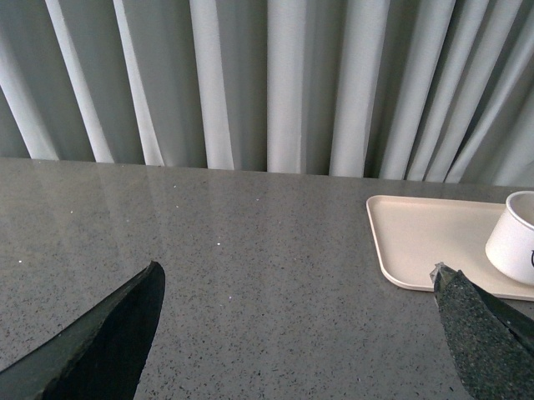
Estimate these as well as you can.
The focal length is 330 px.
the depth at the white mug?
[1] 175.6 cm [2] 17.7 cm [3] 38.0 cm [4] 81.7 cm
3

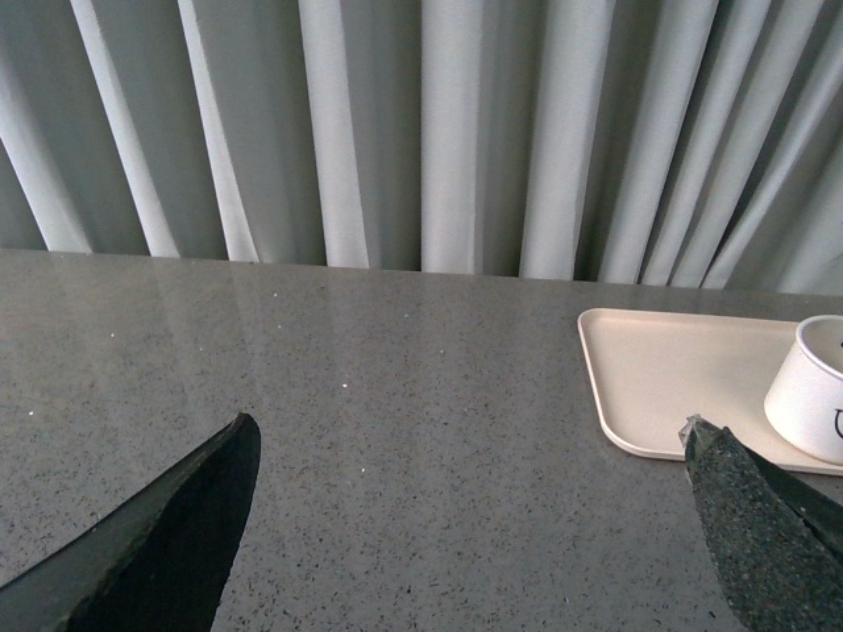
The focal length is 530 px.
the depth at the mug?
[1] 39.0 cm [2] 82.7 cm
1

